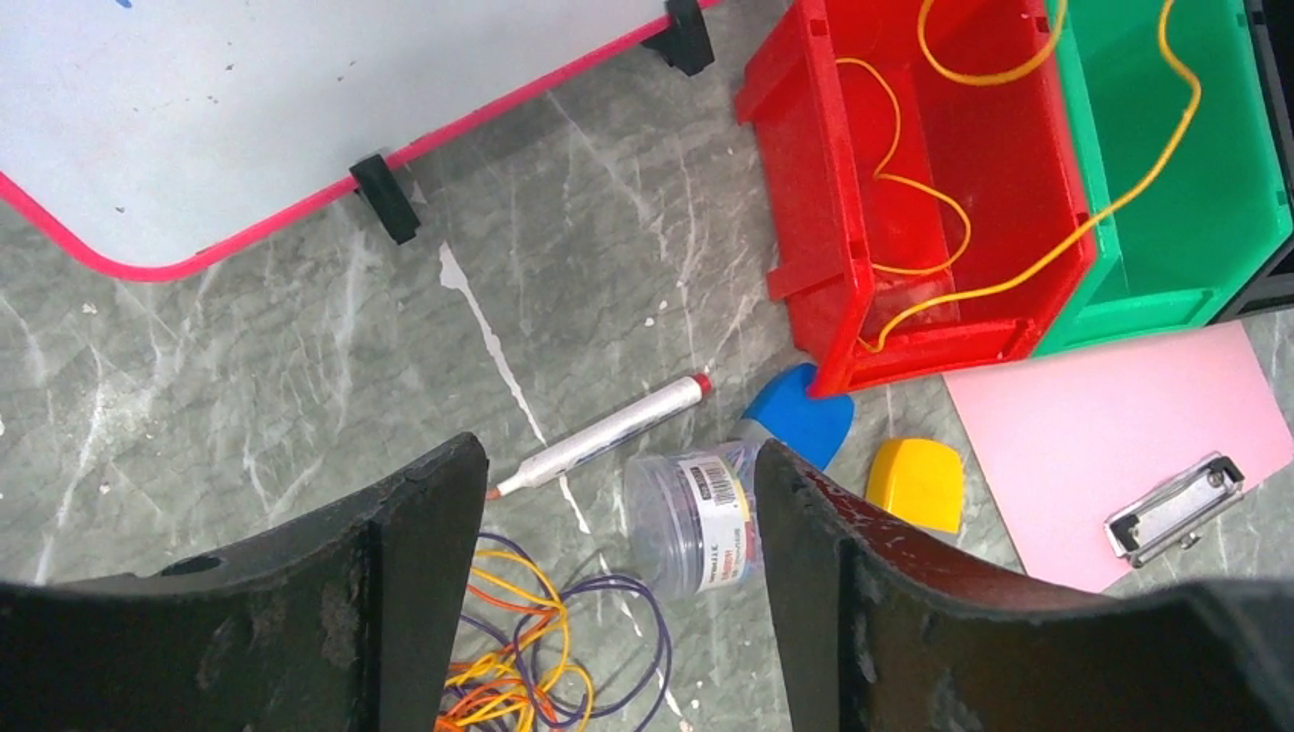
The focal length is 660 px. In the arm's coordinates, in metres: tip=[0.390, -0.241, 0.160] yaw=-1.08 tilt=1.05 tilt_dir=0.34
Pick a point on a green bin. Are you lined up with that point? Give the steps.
Green bin: at (1192, 237)
Spot straight below the gripper: (548, 453)
Gap right in the image ≈ 0.332 m
Gap up in the image ≈ 0.116 m
Image right, in the arm's axes = (cos(yaw), sin(yaw)) = (cos(-1.08), sin(-1.08)) = (0.471, -0.882)
Image up, in the arm's axes = (-sin(yaw), cos(yaw)) = (0.882, 0.471)
Move = gap right × image right + gap up × image up = 0.332 × (0.471, -0.882) + 0.116 × (0.882, 0.471) = (0.259, -0.238) m
Target = tip + move = (0.390, -0.241) + (0.259, -0.238) = (0.649, -0.479) m
Length of the move = √(0.259² + (-0.238)²) = 0.352 m
Lined up (within 0.02 m)? 0.352 ≥ 0.02, so no
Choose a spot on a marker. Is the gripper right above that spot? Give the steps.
Marker: at (667, 403)
Spot straight below the gripper: (548, 453)
Gap right in the image ≈ 0.052 m
Gap up in the image ≈ 0.023 m
Image right, in the arm's axes = (cos(yaw), sin(yaw)) = (cos(-1.08), sin(-1.08)) = (0.471, -0.882)
Image up, in the arm's axes = (-sin(yaw), cos(yaw)) = (0.882, 0.471)
Move = gap right × image right + gap up × image up = 0.052 × (0.471, -0.882) + 0.023 × (0.882, 0.471) = (0.045, -0.035) m
Target = tip + move = (0.390, -0.241) + (0.045, -0.035) = (0.435, -0.276) m
Length of the move = √(0.045² + (-0.035)²) = 0.057 m
Lined up (within 0.02 m)? 0.057 ≥ 0.02, so no
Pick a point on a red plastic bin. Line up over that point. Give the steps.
Red plastic bin: at (986, 145)
Spot straight below the gripper: (548, 453)
Gap right in the image ≈ 0.203 m
Gap up in the image ≈ 0.150 m
Image right, in the arm's axes = (cos(yaw), sin(yaw)) = (cos(-1.08), sin(-1.08)) = (0.471, -0.882)
Image up, in the arm's axes = (-sin(yaw), cos(yaw)) = (0.882, 0.471)
Move = gap right × image right + gap up × image up = 0.203 × (0.471, -0.882) + 0.150 × (0.882, 0.471) = (0.228, -0.108) m
Target = tip + move = (0.390, -0.241) + (0.228, -0.108) = (0.618, -0.349) m
Length of the move = √(0.228² + (-0.108)²) = 0.252 m
Lined up already (within 0.02 m)? 0.252 ≥ 0.02, so no
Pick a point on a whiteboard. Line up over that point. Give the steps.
Whiteboard: at (196, 110)
Spot straight below the gripper: (548, 453)
Gap right in the image ≈ -0.125 m
Gap up in the image ≈ 0.109 m
Image right, in the arm's axes = (cos(yaw), sin(yaw)) = (cos(-1.08), sin(-1.08)) = (0.471, -0.882)
Image up, in the arm's axes = (-sin(yaw), cos(yaw)) = (0.882, 0.471)
Move = gap right × image right + gap up × image up = -0.125 × (0.471, -0.882) + 0.109 × (0.882, 0.471) = (0.037, 0.162) m
Target = tip + move = (0.390, -0.241) + (0.037, 0.162) = (0.427, -0.079) m
Length of the move = √(0.037² + 0.162²) = 0.166 m
Lined up already (within 0.02 m)? 0.166 ≥ 0.02, so no
